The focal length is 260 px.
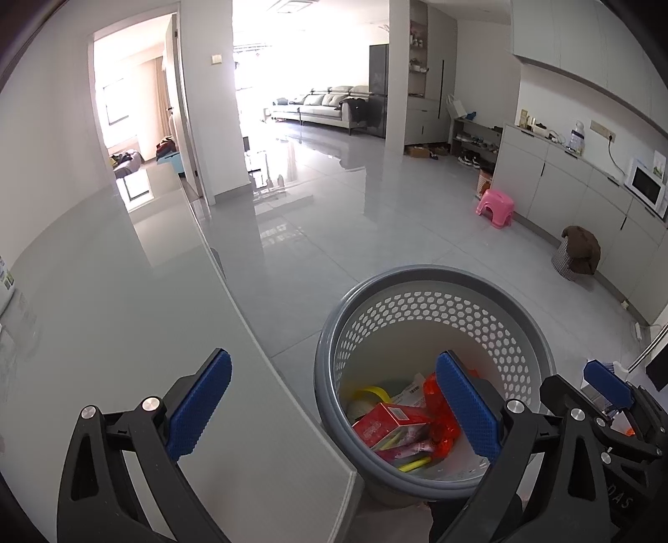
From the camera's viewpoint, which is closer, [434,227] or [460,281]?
[460,281]

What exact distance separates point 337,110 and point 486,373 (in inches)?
185.66

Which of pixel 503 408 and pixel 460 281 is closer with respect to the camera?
pixel 503 408

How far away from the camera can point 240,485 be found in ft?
0.398

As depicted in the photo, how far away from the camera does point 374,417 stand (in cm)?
24.7

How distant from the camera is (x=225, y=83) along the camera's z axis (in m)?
1.475

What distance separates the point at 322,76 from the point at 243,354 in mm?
6101

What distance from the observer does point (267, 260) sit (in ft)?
4.857

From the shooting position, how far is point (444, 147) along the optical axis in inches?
129.26

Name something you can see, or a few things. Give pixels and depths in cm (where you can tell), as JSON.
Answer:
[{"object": "red box", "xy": [388, 425], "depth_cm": 23.5}, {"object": "pink stool", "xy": [495, 206], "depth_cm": 173.2}, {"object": "covered checked basket", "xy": [575, 252]}, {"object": "grey perforated trash basket", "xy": [434, 280], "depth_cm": 30.2}, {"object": "white table", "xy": [125, 334], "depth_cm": 20.5}]

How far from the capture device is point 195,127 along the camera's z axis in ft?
5.174

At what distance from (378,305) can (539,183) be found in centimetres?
217.6

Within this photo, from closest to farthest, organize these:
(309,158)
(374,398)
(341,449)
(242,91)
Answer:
1. (341,449)
2. (374,398)
3. (309,158)
4. (242,91)

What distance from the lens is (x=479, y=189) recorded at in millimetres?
2185

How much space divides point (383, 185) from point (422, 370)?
217.2 centimetres

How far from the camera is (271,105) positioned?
530.3cm

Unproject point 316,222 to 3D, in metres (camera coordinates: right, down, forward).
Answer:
(-0.126, -0.414, 1.800)

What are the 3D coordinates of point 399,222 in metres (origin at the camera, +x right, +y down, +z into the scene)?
(0.470, -0.412, 1.780)
